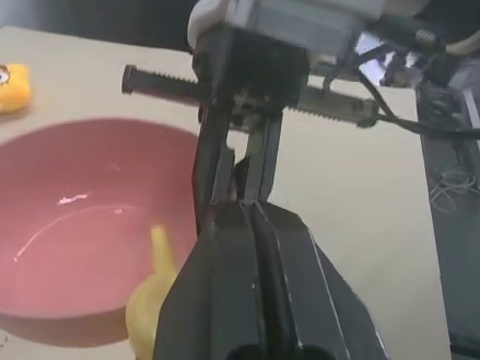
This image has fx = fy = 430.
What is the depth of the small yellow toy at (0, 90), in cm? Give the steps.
Real size ≈ 6.9 cm
Opposite edges: (0, 65), (0, 116)
Apparent size = 116 - 65 = 51 px
Depth = focal length · real size / apparent size = 430 · 6.9 / 51 = 58.2 cm
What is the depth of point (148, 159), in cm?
25.4
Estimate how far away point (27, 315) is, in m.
0.151
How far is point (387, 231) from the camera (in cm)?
45.5
